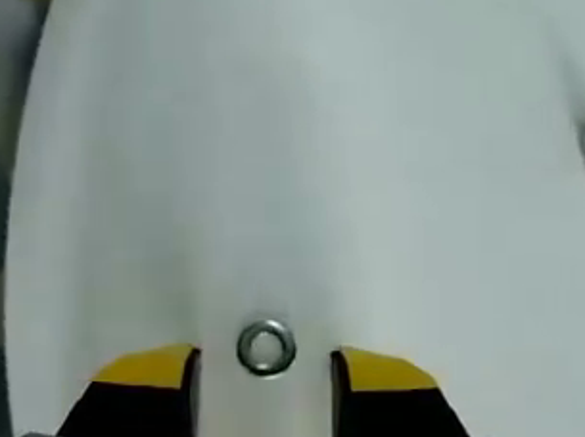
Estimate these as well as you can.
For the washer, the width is 0.019 metres.
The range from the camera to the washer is 0.123 metres.
